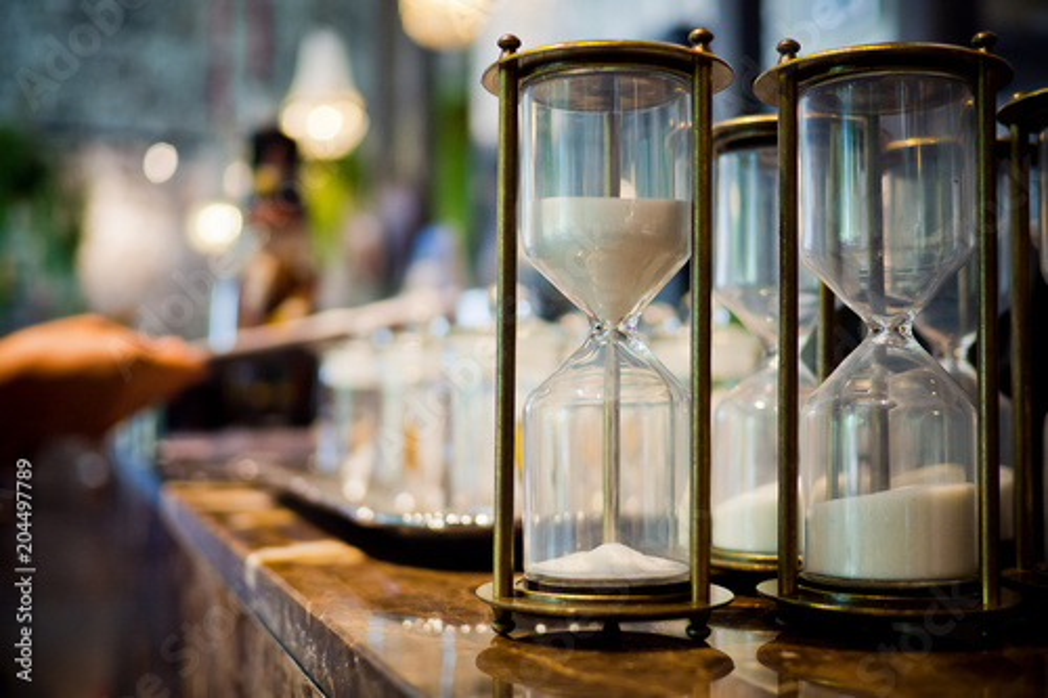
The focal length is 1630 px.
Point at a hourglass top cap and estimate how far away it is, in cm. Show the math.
Position in the image: (883, 63)
Opposite edges: (757, 76), (1007, 61)
Span in the image = √((1007 − 757)² + (76 − 61)²) = 250 px
Physical span ≈ 9.2 cm
Depth = focal length × physical span / span in the image = 1630 × 9.2 / 250 = 60.0 cm
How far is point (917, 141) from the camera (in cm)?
60.1
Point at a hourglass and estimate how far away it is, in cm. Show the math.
Position in the image: (613, 382)
Opposite edges: (604, 617), (608, 42)
Span in the image = √((608 − 604)² + (617 − 42)²) = 575 px
Physical span ≈ 21.5 cm
Depth = focal length × physical span / span in the image = 1630 × 21.5 / 575 = 60.9 cm
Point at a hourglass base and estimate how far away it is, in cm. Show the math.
Position in the image: (887, 602)
Opposite edges: (757, 590), (1017, 604)
Span in the image = √((1017 − 757)² + (604 − 590)²) = 260 px
Physical span ≈ 9.4 cm
Depth = focal length × physical span / span in the image = 1630 × 9.4 / 260 = 58.9 cm
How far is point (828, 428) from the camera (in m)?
0.610
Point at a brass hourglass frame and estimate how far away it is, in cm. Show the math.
Position in the image: (506, 319)
Opposite edges: (598, 617), (606, 42)
Span in the image = √((606 − 598)² + (617 − 42)²) = 575 px
Physical span ≈ 21.2 cm
Depth = focal length × physical span / span in the image = 1630 × 21.2 / 575 = 60.1 cm
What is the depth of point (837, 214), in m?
0.609
